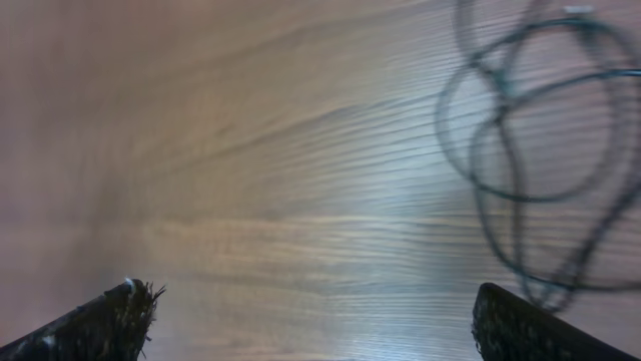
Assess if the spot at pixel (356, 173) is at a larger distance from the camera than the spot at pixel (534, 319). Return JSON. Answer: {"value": true}
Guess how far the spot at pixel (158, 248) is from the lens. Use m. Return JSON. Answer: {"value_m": 0.485}
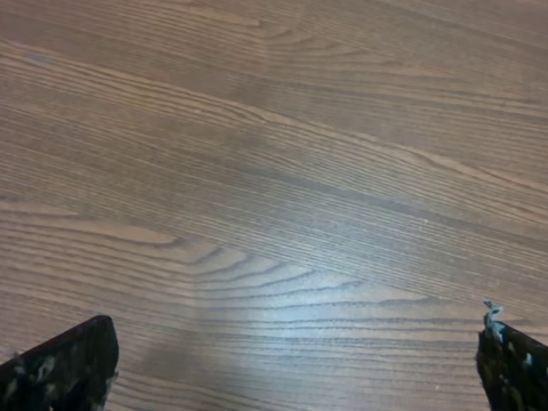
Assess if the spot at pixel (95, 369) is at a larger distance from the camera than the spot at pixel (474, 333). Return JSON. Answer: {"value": false}
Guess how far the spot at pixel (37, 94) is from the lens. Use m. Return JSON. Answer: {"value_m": 0.398}
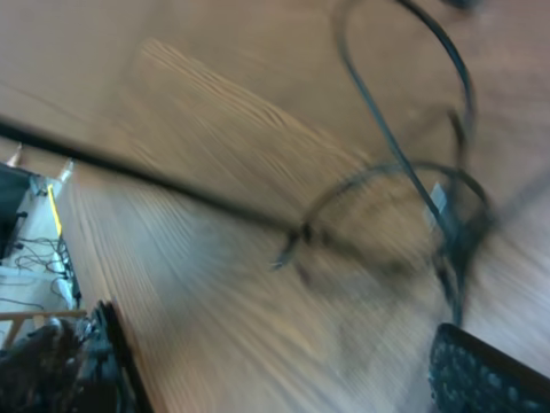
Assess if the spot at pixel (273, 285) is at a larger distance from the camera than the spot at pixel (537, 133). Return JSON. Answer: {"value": true}
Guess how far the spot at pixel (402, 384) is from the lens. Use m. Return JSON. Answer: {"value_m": 0.270}
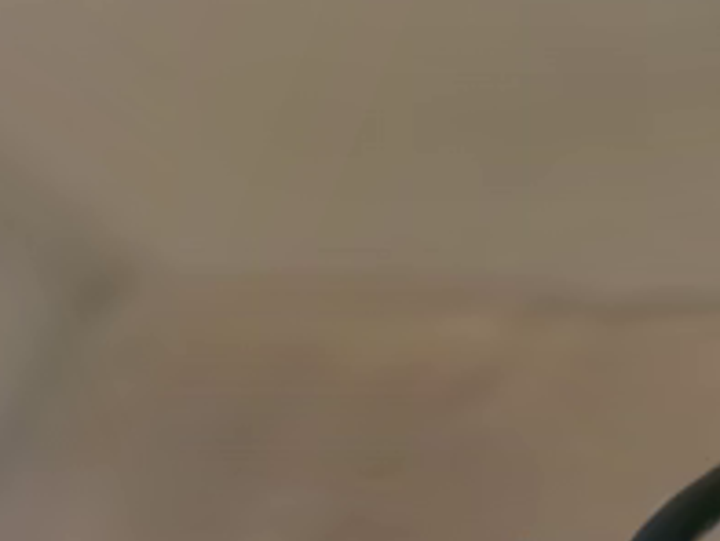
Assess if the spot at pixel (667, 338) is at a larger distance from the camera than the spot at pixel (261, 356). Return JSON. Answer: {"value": false}
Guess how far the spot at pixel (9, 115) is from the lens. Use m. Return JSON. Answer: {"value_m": 1.012}
